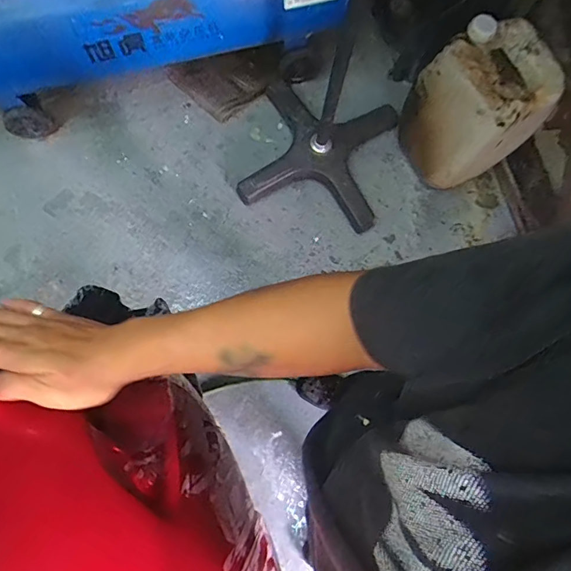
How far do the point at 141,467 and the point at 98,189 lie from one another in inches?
50.47

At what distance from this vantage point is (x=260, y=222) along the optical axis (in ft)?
4.94

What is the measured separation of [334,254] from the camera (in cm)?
149.9

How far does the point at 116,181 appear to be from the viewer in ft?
5.08

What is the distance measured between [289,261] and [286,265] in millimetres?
16

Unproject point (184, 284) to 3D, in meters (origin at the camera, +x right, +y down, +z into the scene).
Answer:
(-0.337, -0.005, 1.461)

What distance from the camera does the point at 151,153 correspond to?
62.16 inches

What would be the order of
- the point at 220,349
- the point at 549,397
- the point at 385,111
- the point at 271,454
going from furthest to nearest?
the point at 385,111, the point at 271,454, the point at 220,349, the point at 549,397

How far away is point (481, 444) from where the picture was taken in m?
0.26

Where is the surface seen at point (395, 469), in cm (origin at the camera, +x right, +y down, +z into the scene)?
(7.9, 13.3, 31.8)

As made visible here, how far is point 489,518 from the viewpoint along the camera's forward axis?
0.23 meters

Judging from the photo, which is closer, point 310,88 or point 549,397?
point 549,397

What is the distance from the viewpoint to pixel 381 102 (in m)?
1.91

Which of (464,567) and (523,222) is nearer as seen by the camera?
(464,567)

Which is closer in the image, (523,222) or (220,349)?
(220,349)

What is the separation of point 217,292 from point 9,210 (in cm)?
77.3

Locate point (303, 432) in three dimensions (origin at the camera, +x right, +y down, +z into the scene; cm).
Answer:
(5.6, 45.5, 135.9)

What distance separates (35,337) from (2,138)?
148.8 cm

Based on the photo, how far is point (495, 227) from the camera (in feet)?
5.16

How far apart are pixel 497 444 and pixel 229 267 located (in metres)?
1.27

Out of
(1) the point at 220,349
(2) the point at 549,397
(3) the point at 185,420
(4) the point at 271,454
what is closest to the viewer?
(2) the point at 549,397

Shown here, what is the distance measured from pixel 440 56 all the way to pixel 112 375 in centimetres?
124.1

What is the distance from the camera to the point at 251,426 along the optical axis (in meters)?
1.36
